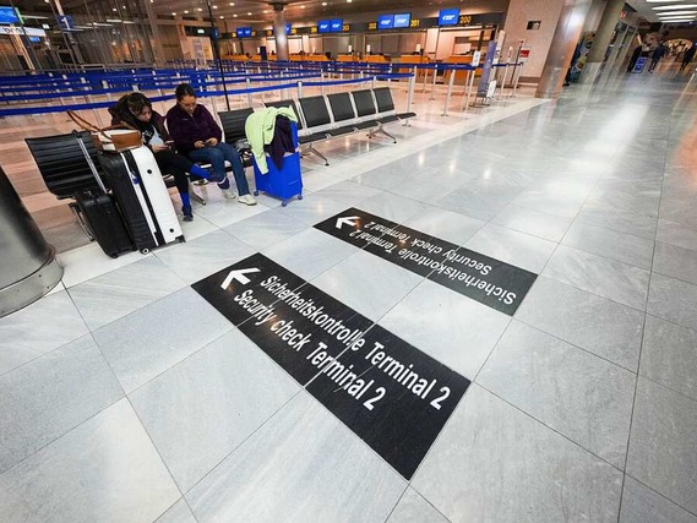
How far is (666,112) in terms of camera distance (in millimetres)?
9247

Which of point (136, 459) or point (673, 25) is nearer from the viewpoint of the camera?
point (136, 459)

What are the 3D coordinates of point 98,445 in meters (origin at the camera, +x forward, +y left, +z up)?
(1.40, 1.15, -0.84)

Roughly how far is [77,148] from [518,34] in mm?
15808

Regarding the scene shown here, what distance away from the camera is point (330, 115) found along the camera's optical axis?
5.07 metres

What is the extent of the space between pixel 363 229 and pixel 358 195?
2.92ft

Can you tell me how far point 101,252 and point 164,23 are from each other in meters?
30.7

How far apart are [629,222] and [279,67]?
48.1 feet

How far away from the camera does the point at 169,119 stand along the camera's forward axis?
327 centimetres

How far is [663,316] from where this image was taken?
2.22 metres

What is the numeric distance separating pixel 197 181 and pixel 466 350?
11.0 ft

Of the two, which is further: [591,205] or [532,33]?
[532,33]

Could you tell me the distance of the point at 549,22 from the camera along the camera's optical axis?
12.2 m

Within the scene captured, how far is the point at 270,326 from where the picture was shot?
2.04 m

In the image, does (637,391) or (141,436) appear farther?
(637,391)

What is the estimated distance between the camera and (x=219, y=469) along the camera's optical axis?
1.34 meters

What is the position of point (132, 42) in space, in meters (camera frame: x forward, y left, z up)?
(14.00, 9.84, 9.98)

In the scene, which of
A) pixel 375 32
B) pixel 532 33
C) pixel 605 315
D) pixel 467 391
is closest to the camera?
pixel 467 391

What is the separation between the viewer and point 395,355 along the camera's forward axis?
1.87 m

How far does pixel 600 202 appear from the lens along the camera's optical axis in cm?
386

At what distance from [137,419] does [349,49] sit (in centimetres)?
2845

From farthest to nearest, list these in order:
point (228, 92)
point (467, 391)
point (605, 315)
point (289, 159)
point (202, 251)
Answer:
1. point (228, 92)
2. point (289, 159)
3. point (202, 251)
4. point (605, 315)
5. point (467, 391)

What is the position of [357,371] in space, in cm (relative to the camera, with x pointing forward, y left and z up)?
(177, -4, -61)
